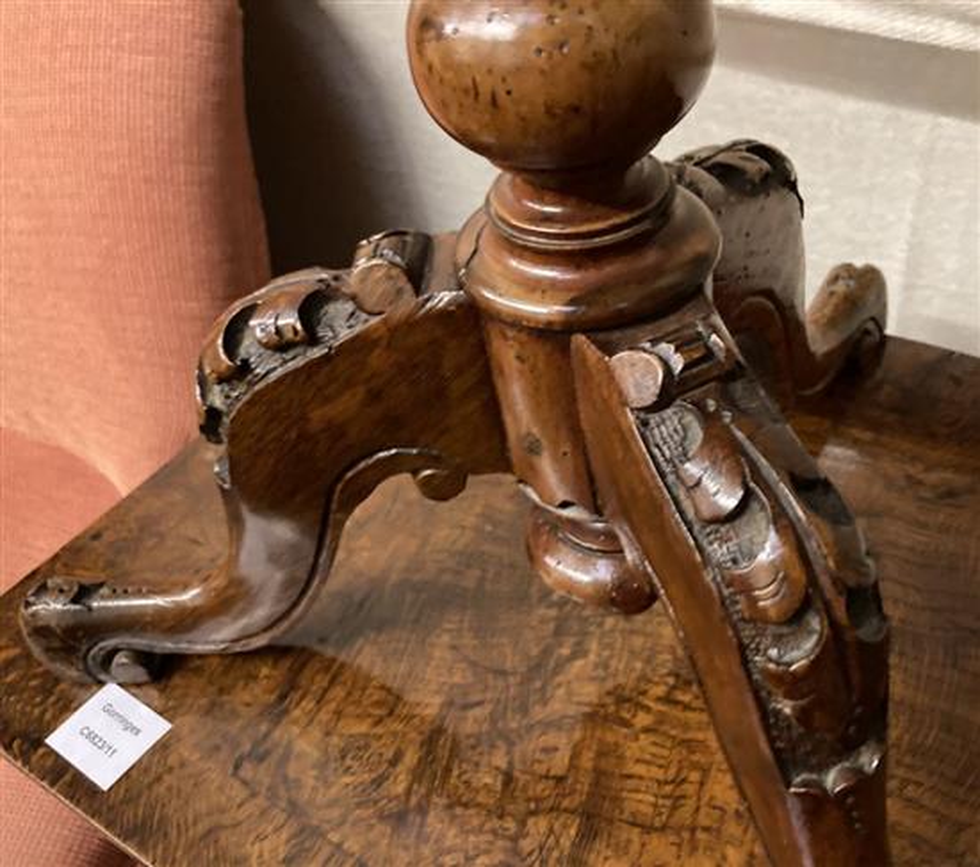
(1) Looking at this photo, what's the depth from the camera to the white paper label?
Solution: 0.963 metres
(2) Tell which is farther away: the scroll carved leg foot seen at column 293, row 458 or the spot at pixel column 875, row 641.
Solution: The scroll carved leg foot seen at column 293, row 458
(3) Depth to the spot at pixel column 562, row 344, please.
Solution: 0.812 metres
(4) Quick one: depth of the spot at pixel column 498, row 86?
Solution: 0.739 metres
